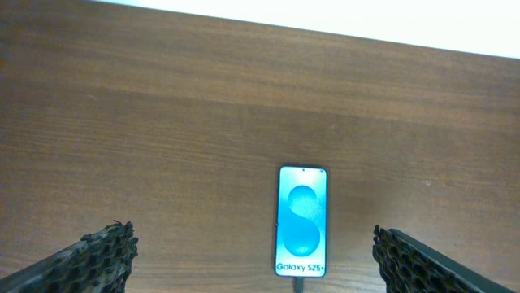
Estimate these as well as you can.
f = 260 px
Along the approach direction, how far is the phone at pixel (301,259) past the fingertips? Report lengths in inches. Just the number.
7.9
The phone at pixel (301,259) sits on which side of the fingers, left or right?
right
